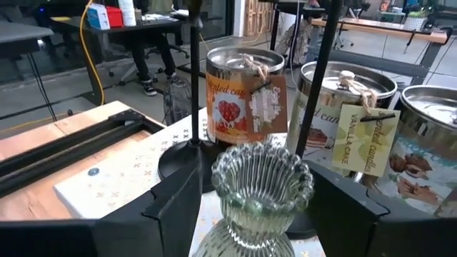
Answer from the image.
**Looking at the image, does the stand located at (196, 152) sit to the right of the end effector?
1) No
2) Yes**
1

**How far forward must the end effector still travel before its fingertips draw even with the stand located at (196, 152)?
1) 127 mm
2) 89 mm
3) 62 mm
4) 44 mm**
2

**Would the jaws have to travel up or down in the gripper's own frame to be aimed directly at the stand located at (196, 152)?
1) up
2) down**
2

